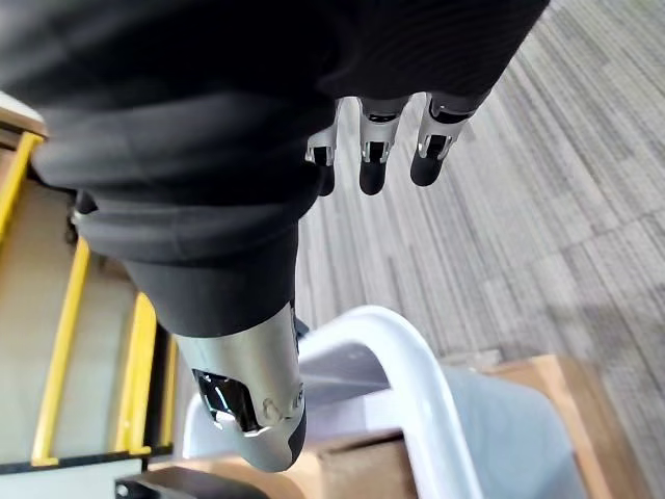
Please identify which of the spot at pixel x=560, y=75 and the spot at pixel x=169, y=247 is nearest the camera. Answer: The spot at pixel x=169, y=247
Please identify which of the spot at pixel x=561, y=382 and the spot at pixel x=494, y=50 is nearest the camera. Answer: The spot at pixel x=494, y=50
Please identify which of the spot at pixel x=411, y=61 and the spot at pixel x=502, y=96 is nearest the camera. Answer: The spot at pixel x=411, y=61
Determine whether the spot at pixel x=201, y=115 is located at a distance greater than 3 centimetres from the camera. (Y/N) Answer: Y
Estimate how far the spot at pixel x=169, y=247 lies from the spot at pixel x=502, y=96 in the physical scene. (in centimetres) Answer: About 83.7 centimetres
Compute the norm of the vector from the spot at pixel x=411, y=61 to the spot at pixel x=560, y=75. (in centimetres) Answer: About 76.4 centimetres
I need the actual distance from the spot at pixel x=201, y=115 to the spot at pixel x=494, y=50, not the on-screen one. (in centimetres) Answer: About 6.1 centimetres
